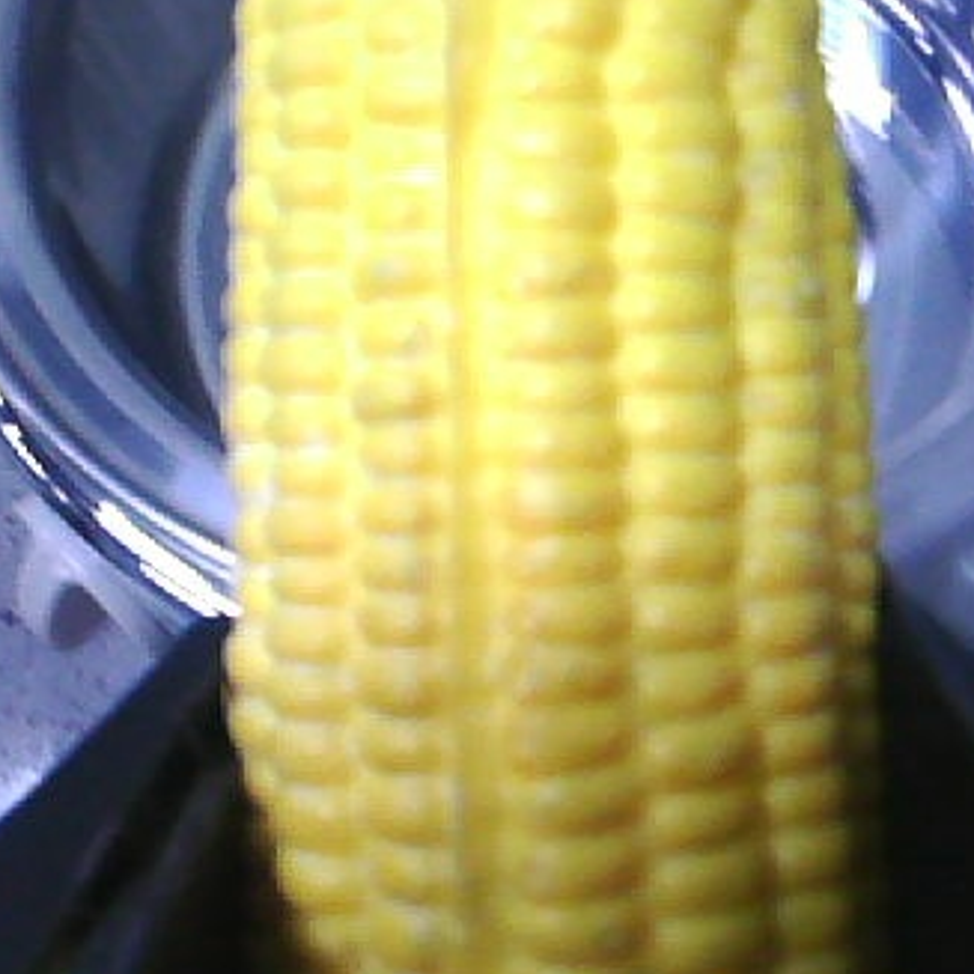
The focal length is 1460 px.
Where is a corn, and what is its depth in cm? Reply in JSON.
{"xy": [546, 400], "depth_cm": 8.6}
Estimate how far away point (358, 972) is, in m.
0.084
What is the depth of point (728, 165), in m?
0.093
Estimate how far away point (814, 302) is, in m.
0.096
